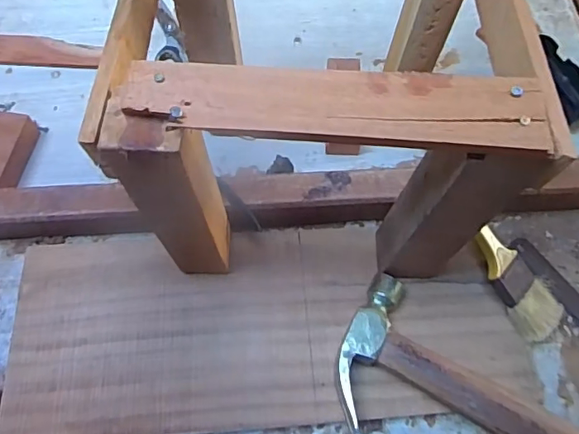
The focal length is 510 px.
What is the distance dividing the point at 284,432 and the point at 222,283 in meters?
0.13

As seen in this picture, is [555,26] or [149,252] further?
[555,26]

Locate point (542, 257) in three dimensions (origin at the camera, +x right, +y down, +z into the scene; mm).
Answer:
(233, 36, 491)

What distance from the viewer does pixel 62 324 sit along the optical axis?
0.44 meters

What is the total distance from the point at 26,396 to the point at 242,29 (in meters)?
0.43

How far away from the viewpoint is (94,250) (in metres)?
0.46

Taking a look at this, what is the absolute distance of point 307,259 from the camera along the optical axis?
47.2 cm

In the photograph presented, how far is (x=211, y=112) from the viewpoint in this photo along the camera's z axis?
0.26 metres

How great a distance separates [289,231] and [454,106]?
0.25m

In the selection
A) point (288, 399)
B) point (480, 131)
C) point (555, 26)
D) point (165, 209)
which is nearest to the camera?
point (480, 131)

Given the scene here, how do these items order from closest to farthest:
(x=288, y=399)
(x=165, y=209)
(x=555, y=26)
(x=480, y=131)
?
(x=480, y=131), (x=165, y=209), (x=288, y=399), (x=555, y=26)

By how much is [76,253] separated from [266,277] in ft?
0.57

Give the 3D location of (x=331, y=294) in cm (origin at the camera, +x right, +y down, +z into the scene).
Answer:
(3.6, 6.7, 45.9)

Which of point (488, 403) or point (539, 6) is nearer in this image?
point (488, 403)

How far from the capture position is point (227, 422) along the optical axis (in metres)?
0.42

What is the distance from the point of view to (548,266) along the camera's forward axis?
1.597 feet

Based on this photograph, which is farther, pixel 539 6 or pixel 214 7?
pixel 539 6

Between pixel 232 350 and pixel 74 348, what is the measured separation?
133mm

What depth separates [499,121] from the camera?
258mm

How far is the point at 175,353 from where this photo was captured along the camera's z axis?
1.424 feet

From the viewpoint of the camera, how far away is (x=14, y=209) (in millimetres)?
446

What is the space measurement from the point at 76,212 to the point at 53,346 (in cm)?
11.5

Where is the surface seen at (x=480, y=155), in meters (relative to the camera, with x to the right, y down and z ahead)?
(0.098, -0.032, 0.267)
